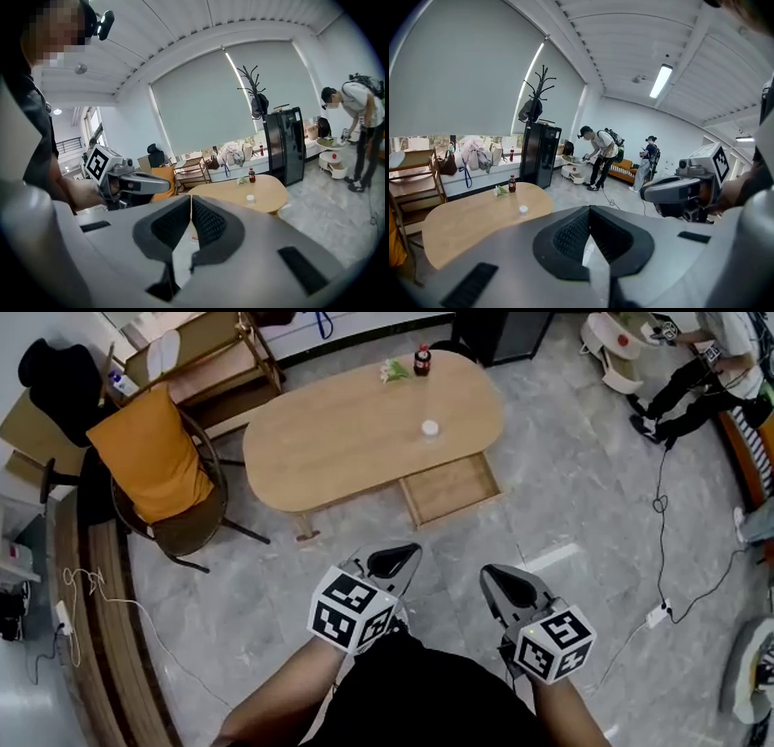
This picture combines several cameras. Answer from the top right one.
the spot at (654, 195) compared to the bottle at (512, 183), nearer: the spot at (654, 195)
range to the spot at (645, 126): 2.90 meters
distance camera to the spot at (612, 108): 3.31 meters
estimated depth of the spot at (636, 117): 3.00 meters
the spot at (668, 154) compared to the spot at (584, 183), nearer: the spot at (584, 183)
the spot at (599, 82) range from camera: 2.79 meters
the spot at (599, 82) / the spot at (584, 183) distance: 3.09 meters
